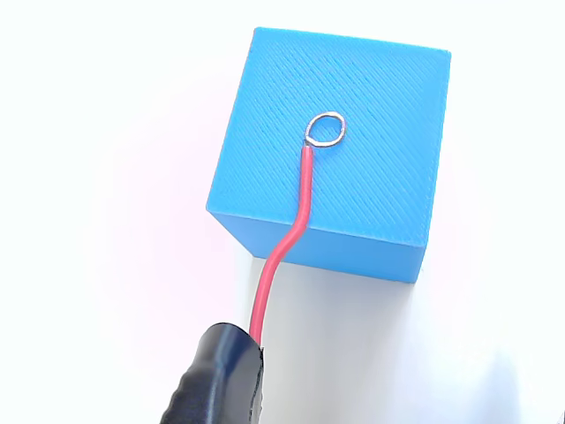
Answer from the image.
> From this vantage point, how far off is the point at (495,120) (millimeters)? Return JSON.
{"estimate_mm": 190}
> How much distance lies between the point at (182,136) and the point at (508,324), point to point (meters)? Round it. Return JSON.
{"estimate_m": 0.12}
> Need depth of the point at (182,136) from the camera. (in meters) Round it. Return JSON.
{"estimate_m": 0.20}
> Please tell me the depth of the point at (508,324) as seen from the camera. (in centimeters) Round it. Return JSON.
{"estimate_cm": 17}
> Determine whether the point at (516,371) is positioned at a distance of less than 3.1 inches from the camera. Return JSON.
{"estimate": false}
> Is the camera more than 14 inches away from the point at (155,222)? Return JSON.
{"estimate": false}
